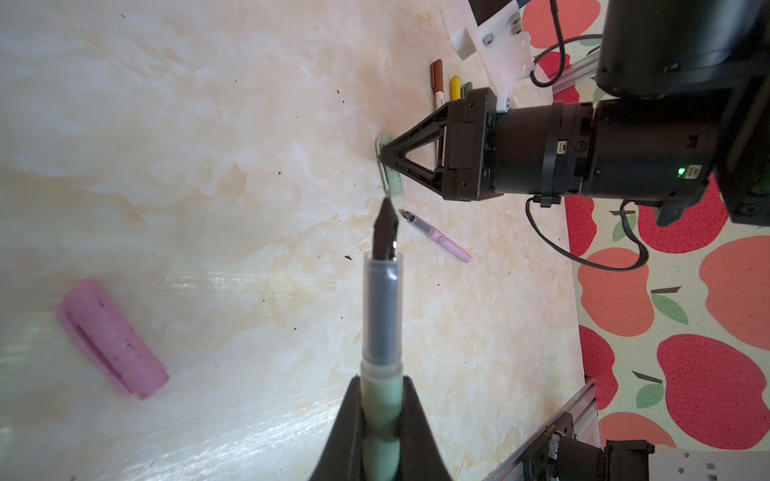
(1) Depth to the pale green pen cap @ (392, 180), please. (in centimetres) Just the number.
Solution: 26.9
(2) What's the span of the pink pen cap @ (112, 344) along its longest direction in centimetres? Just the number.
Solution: 5.7
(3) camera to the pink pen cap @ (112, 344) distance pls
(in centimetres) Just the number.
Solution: 12.2
